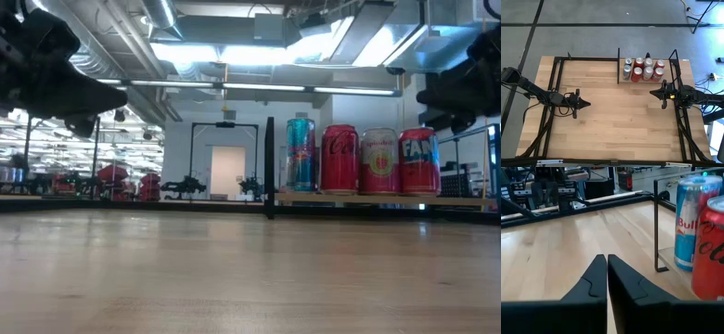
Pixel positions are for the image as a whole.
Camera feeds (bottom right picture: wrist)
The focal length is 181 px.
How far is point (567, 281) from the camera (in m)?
0.36
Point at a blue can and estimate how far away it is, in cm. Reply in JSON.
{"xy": [693, 220], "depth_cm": 23.8}
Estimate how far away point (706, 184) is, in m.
0.22
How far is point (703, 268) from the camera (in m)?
0.20
